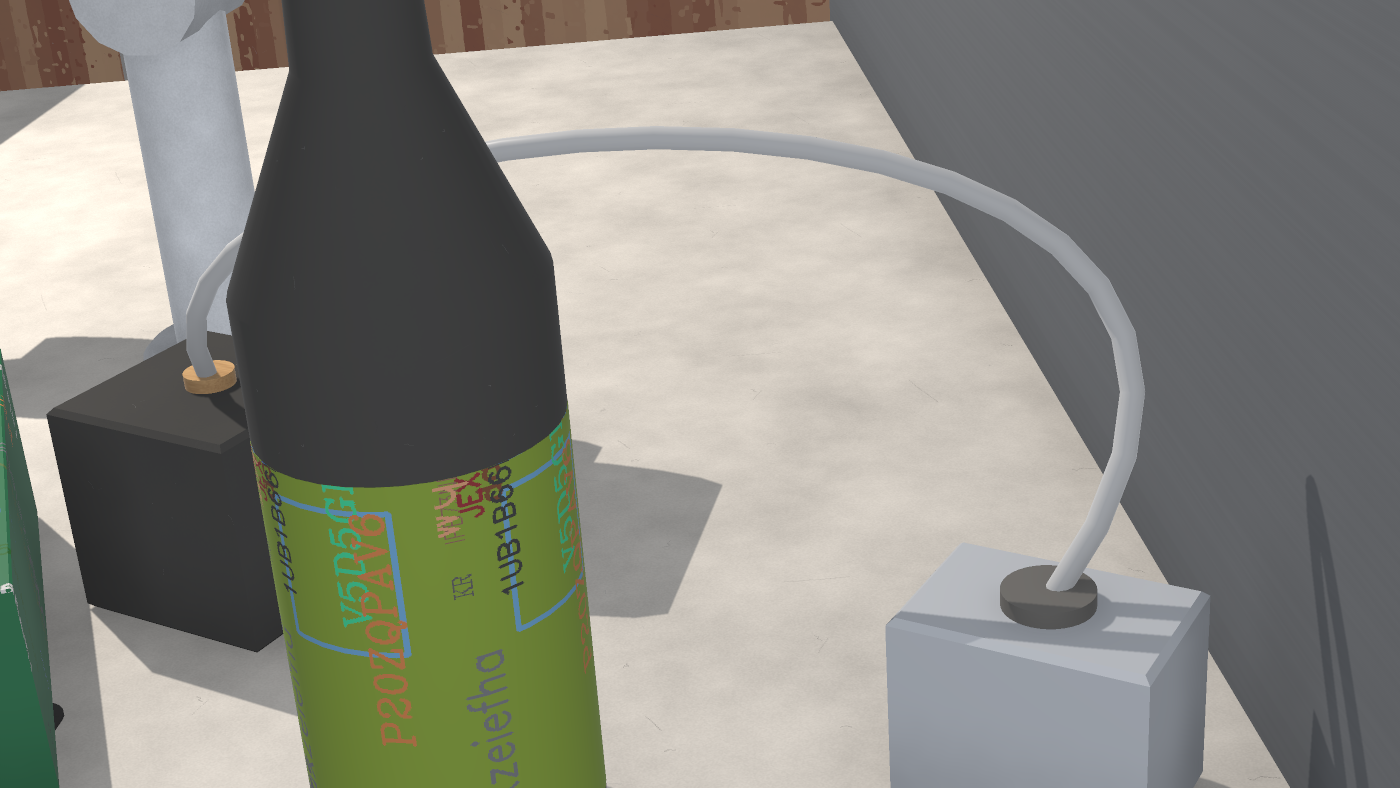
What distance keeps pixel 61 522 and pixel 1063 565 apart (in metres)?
0.416

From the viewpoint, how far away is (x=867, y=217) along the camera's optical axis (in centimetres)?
104.1

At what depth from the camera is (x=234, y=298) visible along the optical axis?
45.5 cm

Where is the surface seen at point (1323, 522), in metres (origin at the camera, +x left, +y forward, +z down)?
(-0.163, 0.528, 0.034)

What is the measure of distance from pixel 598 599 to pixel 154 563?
0.499 ft

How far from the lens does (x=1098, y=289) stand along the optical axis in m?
0.551

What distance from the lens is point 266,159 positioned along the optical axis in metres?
0.451

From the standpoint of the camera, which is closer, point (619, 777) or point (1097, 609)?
point (1097, 609)

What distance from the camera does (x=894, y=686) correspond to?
56.1cm

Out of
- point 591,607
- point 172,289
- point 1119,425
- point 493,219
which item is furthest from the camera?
point 172,289

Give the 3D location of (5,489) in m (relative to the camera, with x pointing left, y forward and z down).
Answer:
(0.222, 0.644, 0.031)

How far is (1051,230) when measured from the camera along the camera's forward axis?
553 millimetres

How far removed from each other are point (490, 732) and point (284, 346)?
0.107m

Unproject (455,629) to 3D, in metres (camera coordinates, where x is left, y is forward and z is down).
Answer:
(0.057, 0.467, 0.055)

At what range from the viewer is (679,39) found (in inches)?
55.29

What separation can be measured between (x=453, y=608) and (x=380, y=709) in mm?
33

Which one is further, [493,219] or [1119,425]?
[1119,425]

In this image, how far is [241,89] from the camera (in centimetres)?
135.8

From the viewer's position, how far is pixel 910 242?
100.3 centimetres

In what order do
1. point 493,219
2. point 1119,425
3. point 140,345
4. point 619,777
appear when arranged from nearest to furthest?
point 493,219
point 1119,425
point 619,777
point 140,345

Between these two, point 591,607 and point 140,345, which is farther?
point 140,345

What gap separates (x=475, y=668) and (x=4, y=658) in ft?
0.627

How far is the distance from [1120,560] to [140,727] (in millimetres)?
333
